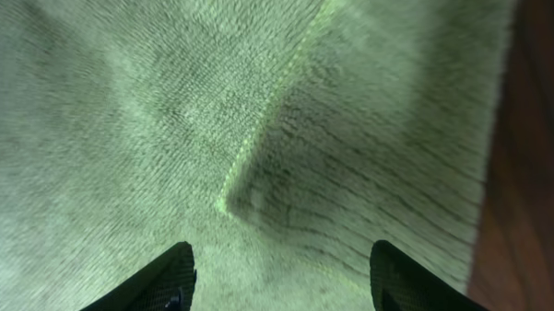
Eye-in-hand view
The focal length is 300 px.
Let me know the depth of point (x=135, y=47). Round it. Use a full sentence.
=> Relative to the camera, point (x=135, y=47) sits at a depth of 10 centimeters.
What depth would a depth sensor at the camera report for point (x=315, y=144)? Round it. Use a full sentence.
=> The distance from the camera to point (x=315, y=144) is 12 centimeters.
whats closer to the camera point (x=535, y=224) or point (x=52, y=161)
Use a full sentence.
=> Between point (x=535, y=224) and point (x=52, y=161), the one that comes first in depth is point (x=52, y=161).
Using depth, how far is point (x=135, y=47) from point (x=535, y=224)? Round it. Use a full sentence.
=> The direct distance between point (x=135, y=47) and point (x=535, y=224) works out to 19 centimeters.
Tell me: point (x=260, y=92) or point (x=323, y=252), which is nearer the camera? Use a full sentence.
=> The nearer to the camera, of point (x=260, y=92) and point (x=323, y=252), is point (x=260, y=92).
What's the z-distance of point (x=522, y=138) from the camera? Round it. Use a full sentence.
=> The estimated depth of point (x=522, y=138) from the camera is 12 centimeters.
